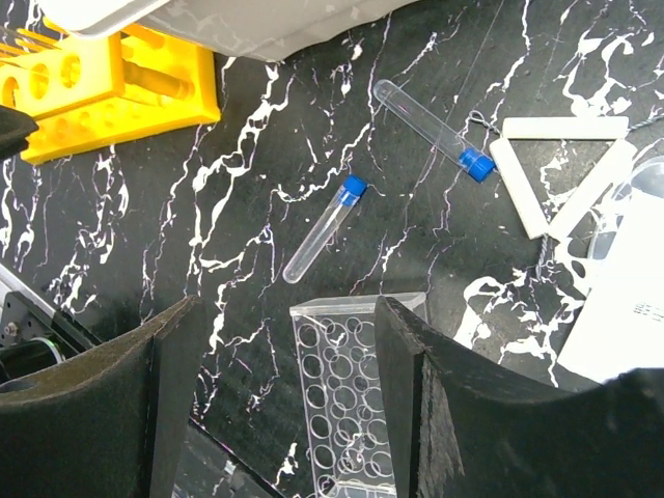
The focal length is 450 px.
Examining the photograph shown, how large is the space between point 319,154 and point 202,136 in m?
0.101

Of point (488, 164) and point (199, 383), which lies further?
point (199, 383)

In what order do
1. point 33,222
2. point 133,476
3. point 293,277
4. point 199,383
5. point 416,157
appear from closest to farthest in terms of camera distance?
1. point 133,476
2. point 416,157
3. point 293,277
4. point 199,383
5. point 33,222

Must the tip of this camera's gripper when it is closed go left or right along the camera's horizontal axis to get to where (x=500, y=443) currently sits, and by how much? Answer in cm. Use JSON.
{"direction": "right", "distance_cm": 3.5}

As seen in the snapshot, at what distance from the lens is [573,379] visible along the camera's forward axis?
242 mm

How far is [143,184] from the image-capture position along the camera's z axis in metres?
0.367

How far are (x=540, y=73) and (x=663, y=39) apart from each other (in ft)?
0.170

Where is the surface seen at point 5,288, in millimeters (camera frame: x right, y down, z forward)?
(-357, 44, 471)

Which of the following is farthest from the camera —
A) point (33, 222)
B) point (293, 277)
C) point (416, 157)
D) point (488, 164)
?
point (33, 222)

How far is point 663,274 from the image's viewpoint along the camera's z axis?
0.219m

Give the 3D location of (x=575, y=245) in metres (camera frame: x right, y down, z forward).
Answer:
(0.125, -0.002, 0.237)

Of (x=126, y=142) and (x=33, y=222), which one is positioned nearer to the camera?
(x=126, y=142)

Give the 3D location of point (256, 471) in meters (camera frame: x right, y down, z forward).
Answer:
(-0.058, 0.170, 0.339)

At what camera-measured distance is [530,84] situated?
0.788 ft

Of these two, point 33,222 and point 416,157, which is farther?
point 33,222

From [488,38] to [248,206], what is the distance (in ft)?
0.602

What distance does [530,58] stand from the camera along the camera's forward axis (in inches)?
9.43

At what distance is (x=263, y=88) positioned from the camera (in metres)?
0.311

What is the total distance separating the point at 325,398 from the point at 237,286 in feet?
0.338

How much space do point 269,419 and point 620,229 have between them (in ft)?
0.835

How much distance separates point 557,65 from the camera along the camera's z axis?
23.5 cm

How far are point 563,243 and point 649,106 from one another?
7.4 centimetres

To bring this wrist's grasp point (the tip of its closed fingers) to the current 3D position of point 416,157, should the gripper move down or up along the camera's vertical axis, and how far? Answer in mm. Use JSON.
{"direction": "up", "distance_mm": 73}

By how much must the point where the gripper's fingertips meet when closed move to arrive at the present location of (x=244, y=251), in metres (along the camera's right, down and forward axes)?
(-0.050, -0.017, 0.179)

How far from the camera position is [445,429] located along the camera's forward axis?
75 millimetres

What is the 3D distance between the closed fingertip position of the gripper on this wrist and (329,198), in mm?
156

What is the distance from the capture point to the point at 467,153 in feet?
0.806
